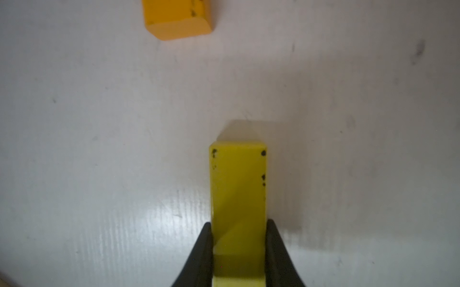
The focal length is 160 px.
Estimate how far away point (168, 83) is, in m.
0.09
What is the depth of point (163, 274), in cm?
10.8
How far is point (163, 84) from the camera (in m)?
0.09
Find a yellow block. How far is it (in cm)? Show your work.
Location: (243, 255)
Edges: (211, 214), (265, 214)
Span in the image = 265 - 211 = 54 px
Physical span ≈ 2.6 cm
Depth = focal length · physical span / span in the image = 160 · 2.6 / 54 = 7.7 cm
